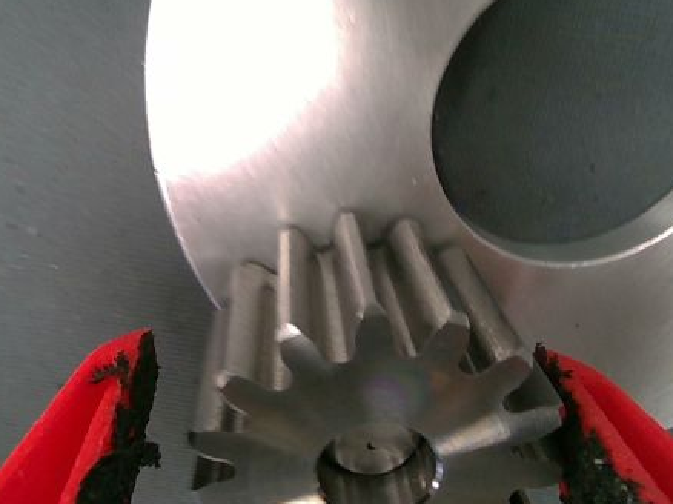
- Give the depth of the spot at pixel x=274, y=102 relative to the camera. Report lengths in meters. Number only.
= 0.087
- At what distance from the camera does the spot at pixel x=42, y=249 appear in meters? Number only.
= 0.106
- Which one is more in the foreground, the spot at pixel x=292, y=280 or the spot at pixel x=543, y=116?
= spot at pixel x=292, y=280
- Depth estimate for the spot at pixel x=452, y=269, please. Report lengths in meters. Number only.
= 0.092
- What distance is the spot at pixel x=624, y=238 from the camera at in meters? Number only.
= 0.110
